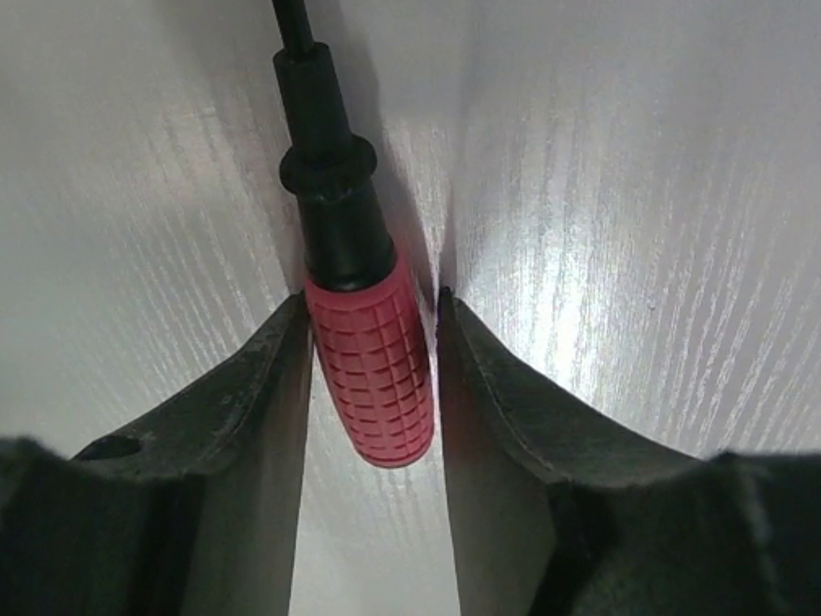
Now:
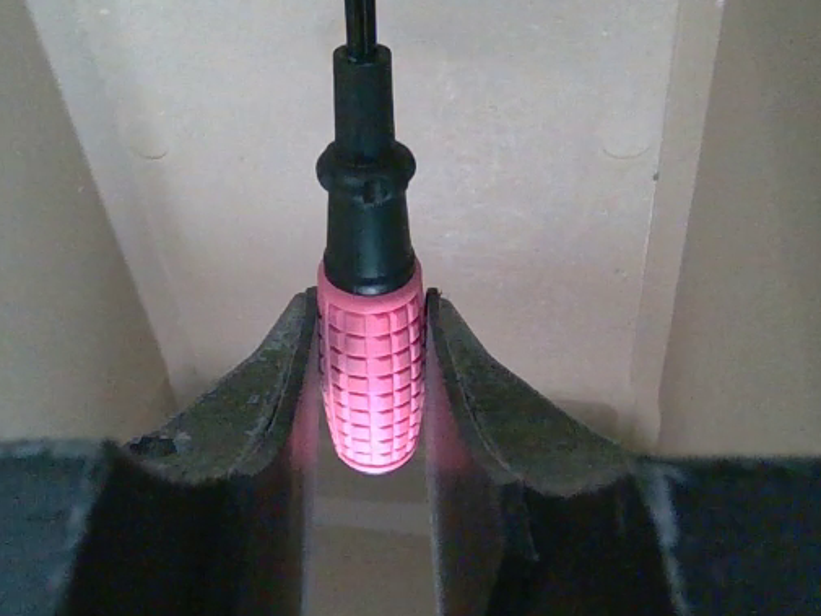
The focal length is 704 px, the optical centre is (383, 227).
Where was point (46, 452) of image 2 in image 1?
on the gripper
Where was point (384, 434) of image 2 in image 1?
moved
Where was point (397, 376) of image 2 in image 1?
moved
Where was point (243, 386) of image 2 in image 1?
on the gripper
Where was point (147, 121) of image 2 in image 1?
out of view
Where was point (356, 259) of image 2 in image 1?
moved
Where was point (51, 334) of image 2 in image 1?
out of view
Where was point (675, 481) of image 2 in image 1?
on the gripper
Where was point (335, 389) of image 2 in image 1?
moved
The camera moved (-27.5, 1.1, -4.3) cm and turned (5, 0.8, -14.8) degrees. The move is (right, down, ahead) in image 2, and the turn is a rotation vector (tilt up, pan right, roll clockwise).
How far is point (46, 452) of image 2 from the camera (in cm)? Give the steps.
Match in image 1: it moves with the camera, so can't triangulate
Estimated depth ~ 3.5 cm
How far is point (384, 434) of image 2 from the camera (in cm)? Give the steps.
Match in image 1: it moved, so can't triangulate
Estimated depth ~ 14.3 cm
